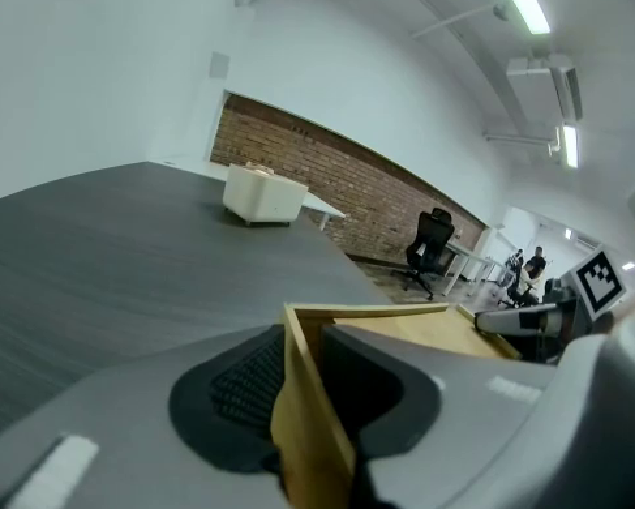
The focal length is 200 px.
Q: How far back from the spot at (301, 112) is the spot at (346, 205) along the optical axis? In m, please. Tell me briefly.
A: Roughly 0.76 meters.
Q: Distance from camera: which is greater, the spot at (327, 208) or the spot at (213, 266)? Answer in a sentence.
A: I think the spot at (327, 208).
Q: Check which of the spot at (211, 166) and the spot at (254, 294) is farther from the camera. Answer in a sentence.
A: The spot at (211, 166) is deeper.
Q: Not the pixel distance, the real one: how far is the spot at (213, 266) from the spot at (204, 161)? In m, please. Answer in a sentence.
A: It's about 1.46 meters.
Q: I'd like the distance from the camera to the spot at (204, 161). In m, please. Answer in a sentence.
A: I'd estimate 1.28 meters.
